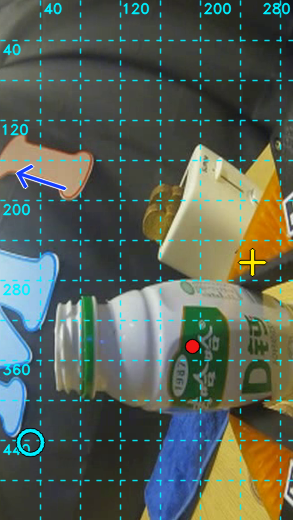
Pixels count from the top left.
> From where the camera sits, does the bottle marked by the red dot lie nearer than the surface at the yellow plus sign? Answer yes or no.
yes
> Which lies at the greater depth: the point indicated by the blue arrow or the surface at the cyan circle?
Checking the point indicated by the blue arrow against the surface at the cyan circle, the farther from the camera turns out to be the point indicated by the blue arrow.
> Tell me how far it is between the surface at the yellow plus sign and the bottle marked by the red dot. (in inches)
The segment joining the surface at the yellow plus sign and the bottle marked by the red dot has a length of 2.3 inches.
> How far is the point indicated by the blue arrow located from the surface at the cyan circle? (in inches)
The distance from the point indicated by the blue arrow to the surface at the cyan circle is 23.7 inches.
